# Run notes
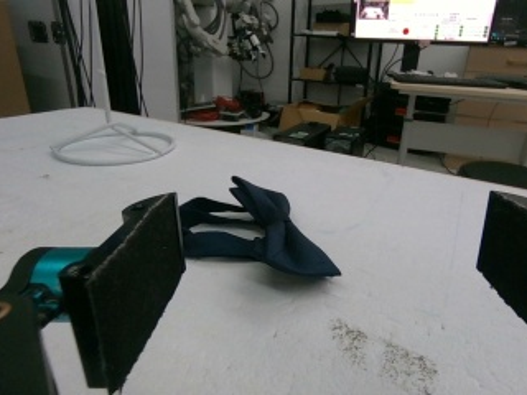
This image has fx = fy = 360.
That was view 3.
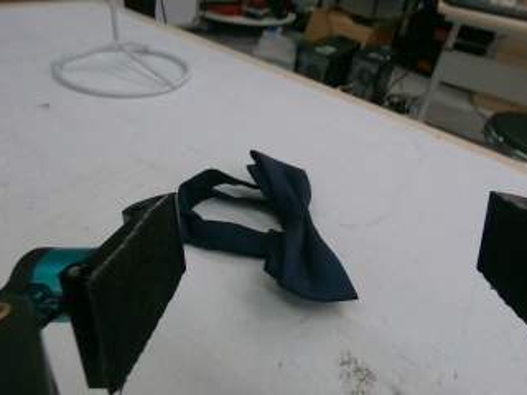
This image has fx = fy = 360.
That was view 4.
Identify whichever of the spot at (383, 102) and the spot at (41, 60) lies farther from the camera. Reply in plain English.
Comparing how far the spot at (383, 102) and the spot at (41, 60) are from the camera, the farther is the spot at (383, 102).
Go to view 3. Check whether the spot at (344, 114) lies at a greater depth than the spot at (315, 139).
yes
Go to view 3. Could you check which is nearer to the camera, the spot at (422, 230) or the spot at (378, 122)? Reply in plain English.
Of the spot at (378, 122) and the spot at (422, 230), the one nearer the lens is the spot at (422, 230).
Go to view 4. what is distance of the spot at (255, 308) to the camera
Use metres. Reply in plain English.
As far as I can tell, the spot at (255, 308) is 0.19 metres from the camera.
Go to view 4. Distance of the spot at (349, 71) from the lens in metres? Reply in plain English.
Measured from the camera, the spot at (349, 71) is 1.71 metres away.
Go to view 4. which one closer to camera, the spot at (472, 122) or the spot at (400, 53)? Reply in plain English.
The nearer to the camera, of the spot at (472, 122) and the spot at (400, 53), is the spot at (472, 122).
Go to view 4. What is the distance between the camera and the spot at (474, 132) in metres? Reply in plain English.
The distance between the lens and the spot at (474, 132) is 1.96 metres.
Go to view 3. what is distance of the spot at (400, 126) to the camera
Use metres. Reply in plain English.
The depth of the spot at (400, 126) is 2.73 metres.
